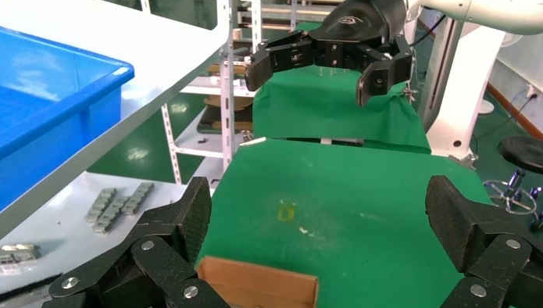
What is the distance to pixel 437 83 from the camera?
1863mm

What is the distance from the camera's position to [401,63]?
285 millimetres

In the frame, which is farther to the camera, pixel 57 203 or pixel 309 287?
pixel 57 203

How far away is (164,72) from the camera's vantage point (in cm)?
53.7

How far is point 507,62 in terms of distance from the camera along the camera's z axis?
11.791 feet

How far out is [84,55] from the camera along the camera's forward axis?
1.266ft

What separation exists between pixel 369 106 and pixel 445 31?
2.454 ft

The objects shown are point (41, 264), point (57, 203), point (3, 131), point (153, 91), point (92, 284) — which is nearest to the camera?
point (92, 284)

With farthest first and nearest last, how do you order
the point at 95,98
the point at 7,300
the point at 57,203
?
the point at 57,203 > the point at 7,300 > the point at 95,98

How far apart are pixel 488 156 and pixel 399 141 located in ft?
6.038

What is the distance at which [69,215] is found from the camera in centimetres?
83.0

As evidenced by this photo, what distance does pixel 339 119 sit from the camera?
146.5cm

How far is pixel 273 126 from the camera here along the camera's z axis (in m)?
1.501

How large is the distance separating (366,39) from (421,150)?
3.721 ft

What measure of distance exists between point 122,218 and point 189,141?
39.93 inches

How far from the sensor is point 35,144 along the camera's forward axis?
283 millimetres

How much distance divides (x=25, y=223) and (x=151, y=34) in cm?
53.4

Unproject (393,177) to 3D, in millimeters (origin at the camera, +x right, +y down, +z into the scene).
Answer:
(294, 56, 799)

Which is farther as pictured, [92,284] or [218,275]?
[218,275]

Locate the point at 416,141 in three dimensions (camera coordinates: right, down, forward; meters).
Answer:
(0.587, -0.049, 1.342)

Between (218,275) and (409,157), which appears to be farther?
(409,157)

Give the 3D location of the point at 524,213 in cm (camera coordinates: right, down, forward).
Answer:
(155.1, 36.6, 195.7)

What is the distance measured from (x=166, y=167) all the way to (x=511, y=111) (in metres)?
3.428
